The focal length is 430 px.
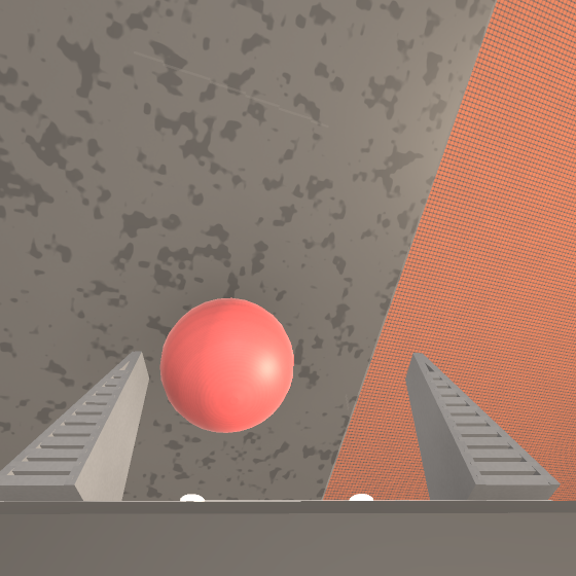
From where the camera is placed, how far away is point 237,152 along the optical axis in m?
0.14

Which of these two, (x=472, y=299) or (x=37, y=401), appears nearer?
(x=37, y=401)

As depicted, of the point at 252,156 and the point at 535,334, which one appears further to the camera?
the point at 535,334

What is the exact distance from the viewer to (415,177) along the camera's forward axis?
161 millimetres

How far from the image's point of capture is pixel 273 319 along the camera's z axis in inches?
5.52

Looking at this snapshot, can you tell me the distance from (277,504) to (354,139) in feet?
0.40

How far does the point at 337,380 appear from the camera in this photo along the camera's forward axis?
0.18 metres

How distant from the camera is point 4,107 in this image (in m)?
0.13

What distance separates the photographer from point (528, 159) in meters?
0.91

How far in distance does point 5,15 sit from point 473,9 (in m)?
0.15

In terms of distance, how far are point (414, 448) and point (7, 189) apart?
115.5 cm

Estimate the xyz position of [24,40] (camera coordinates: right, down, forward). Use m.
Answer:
(-0.076, -0.071, 0.123)

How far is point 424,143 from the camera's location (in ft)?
0.52

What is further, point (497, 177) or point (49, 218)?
point (497, 177)

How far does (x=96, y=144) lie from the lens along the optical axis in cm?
13.5

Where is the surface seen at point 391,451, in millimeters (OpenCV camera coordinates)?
(266, 420, 1098)

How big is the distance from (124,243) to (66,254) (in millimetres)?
19
